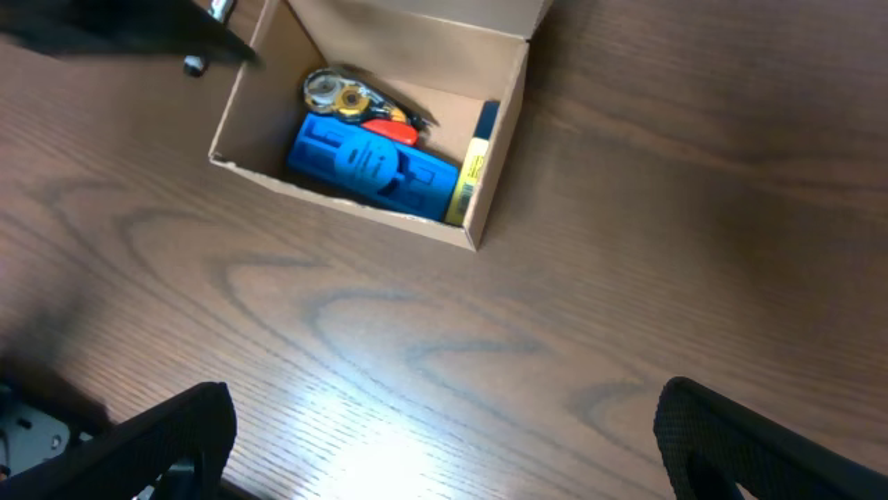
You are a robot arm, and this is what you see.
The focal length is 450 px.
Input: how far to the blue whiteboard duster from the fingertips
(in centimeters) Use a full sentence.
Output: From the fingertips, the distance to the blue whiteboard duster comes to 31.4cm.
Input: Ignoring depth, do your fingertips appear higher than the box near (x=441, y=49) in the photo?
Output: No.
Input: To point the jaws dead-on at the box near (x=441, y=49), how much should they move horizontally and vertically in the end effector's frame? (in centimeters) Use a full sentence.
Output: To center the box near (x=441, y=49) on the tool axis, the gripper moves 0.1cm to the left and 6.7cm up.
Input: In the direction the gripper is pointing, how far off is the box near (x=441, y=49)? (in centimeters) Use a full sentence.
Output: Only counting the approach direction, the box is forward of the fingertip plane by 29.7cm.
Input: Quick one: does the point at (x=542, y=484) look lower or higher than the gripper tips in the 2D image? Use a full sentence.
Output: In the 2D image, the point at (x=542, y=484) appears lower than the gripper tips.
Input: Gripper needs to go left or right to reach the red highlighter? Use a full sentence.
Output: The red highlighter is positioned to the gripper's left.
